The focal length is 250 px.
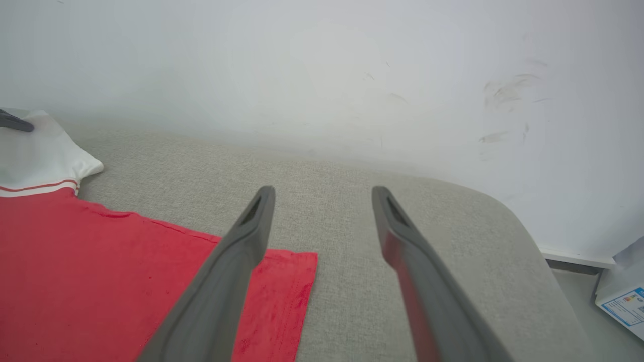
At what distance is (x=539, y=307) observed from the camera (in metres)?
0.238

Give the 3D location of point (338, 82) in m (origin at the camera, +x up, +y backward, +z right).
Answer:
(0.172, -0.446, 0.033)

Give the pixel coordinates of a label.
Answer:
(624, 302)

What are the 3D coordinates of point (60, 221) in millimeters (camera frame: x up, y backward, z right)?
(-46, -241, -268)

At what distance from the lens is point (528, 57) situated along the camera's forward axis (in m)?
0.368

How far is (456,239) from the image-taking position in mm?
289

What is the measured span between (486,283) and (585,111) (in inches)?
15.26

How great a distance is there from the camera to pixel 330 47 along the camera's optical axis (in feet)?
1.353

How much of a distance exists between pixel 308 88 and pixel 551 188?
0.547 metres

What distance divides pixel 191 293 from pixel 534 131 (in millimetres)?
576

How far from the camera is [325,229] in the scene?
0.273 metres

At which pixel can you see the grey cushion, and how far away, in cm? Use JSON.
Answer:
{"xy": [463, 235], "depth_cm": 29.6}

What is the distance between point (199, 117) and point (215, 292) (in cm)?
55.3

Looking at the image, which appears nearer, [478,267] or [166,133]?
[478,267]

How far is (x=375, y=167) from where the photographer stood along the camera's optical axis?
21.43 inches

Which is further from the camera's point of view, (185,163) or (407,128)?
(407,128)

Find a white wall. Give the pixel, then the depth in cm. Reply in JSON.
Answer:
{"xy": [322, 70], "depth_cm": 43.8}

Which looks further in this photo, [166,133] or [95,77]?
[95,77]

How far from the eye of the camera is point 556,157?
45.7cm

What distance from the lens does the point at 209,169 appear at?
33.4 cm
